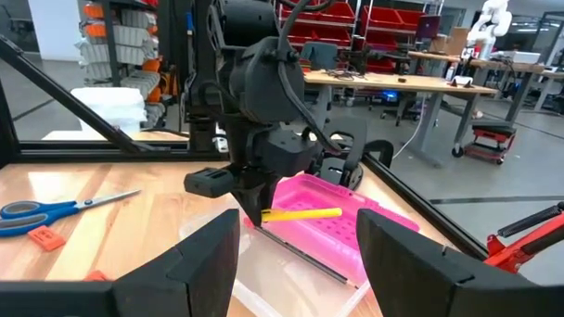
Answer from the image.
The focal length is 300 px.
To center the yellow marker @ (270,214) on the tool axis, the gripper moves 0.9 cm to the left and 14.1 cm down.
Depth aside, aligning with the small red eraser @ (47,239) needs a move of 28.9 cm to the left and 16.0 cm down.
